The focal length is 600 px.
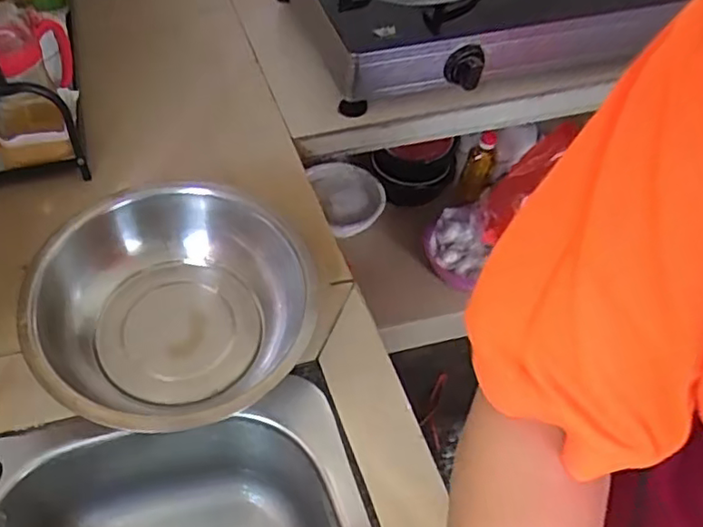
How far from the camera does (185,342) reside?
0.600 meters

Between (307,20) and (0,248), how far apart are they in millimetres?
609

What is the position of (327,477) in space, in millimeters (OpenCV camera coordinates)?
(-23, 194, 541)

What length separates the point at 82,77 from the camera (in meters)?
0.926

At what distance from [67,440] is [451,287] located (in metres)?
0.952

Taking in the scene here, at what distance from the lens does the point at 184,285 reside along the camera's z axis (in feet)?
2.111

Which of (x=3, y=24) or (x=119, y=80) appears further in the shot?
(x=119, y=80)

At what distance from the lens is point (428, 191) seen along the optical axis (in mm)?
1459

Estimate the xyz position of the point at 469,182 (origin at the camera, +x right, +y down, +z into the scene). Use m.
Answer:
(0.253, -0.180, 1.452)

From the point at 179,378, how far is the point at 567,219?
41.3cm

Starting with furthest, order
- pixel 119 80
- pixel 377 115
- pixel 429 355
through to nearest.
pixel 429 355 → pixel 119 80 → pixel 377 115

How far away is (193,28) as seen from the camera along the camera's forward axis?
3.155ft

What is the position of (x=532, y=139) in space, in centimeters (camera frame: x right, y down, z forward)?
(37.6, -26.5, 141.6)

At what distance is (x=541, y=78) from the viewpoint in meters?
0.881

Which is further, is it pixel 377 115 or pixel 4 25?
pixel 377 115

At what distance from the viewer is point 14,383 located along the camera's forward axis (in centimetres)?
56.4

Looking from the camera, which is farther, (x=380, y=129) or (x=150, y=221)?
(x=380, y=129)

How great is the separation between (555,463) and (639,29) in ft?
2.411

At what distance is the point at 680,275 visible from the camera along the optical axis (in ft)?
0.794

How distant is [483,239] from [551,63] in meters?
0.532

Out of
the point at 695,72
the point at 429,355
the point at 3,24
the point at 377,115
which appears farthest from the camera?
the point at 429,355

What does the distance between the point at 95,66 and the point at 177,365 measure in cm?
61.0

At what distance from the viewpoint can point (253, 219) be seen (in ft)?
2.015
